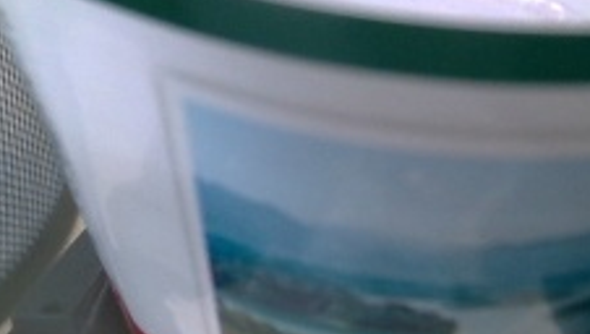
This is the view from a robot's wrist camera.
Measured from the camera, the surface at [19, 126] is 20.2 cm away.
Measured from the camera, the surface at [82, 293] is 7.2 cm away.
Measured from the camera, the surface at [45, 217] is 21.7 cm away.
Measured from the camera, the surface at [35, 241] is 21.1 cm away.
Measured from the camera, the surface at [79, 293] is 7.2 cm away.
Measured from the camera, the surface at [27, 178] is 20.6 cm away.
